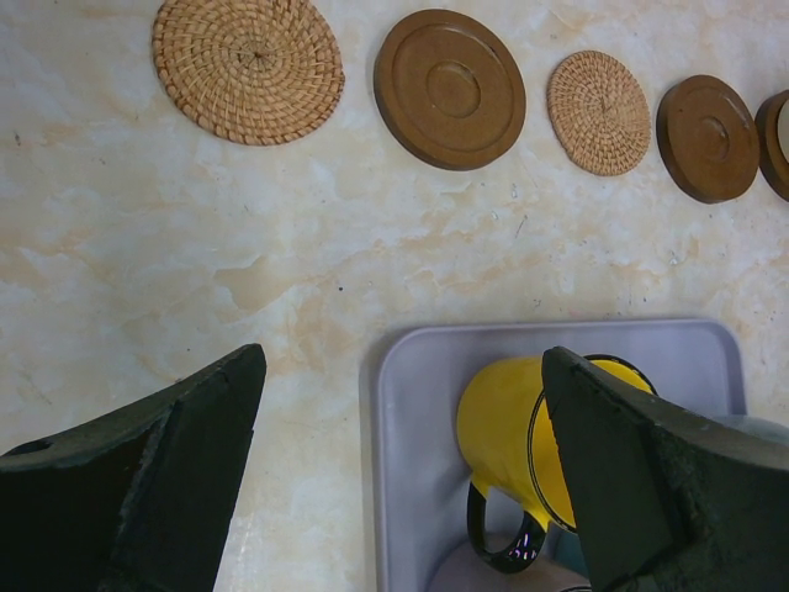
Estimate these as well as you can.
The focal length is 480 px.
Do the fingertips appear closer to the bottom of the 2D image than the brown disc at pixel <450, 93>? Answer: Yes
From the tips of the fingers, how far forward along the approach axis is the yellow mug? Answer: 2.5 cm
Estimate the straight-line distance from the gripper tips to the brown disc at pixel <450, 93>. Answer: 23.5 cm
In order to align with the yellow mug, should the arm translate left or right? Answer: Right
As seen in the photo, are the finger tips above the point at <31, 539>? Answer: Yes
